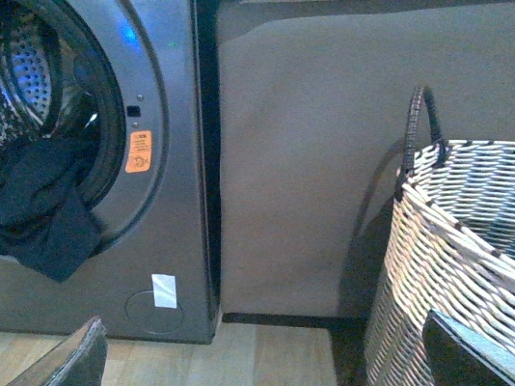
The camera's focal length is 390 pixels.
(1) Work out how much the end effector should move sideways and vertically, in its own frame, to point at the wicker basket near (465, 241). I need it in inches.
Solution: Right by 7.7 inches / down by 3.8 inches
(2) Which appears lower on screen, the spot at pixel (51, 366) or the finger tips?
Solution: The spot at pixel (51, 366)
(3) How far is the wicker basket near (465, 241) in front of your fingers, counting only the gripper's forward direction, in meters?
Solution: About 0.201 meters
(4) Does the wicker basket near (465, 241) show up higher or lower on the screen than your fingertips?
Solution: Higher
